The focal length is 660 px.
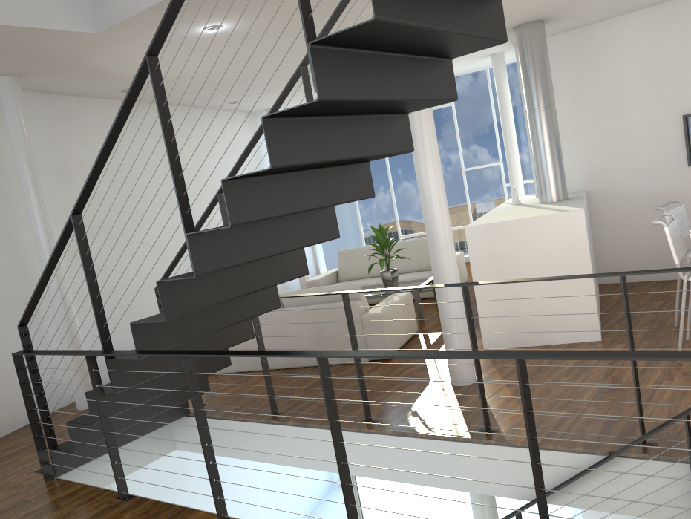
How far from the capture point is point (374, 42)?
7.00 feet

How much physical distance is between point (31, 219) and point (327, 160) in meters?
3.13

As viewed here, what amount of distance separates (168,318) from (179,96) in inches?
170

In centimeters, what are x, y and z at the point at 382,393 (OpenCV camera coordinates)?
(22, 80, 389)

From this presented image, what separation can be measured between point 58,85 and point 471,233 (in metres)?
3.36

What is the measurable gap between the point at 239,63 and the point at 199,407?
3669 mm

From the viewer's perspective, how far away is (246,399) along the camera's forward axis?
14.1 ft

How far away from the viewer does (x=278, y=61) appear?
18.7ft

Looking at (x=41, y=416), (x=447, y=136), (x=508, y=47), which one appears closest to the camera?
(x=41, y=416)

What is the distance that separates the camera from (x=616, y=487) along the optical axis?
8.61ft

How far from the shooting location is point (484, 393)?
3026 mm

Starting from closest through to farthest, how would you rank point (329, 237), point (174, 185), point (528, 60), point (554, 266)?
point (174, 185)
point (329, 237)
point (554, 266)
point (528, 60)

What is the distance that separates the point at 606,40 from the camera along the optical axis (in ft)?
17.9

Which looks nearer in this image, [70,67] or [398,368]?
[398,368]

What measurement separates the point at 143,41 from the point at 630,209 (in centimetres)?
405

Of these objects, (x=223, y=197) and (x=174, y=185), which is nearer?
(x=174, y=185)

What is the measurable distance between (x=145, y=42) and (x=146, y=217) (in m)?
2.18

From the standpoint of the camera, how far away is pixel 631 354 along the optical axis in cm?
155

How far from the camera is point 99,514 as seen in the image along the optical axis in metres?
2.92

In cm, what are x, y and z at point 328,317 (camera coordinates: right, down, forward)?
(-12, 42, 471)

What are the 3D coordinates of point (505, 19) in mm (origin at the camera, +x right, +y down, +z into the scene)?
(1140, -1703, 4719)

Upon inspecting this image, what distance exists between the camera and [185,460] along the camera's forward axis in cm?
617

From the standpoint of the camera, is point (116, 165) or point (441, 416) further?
point (116, 165)
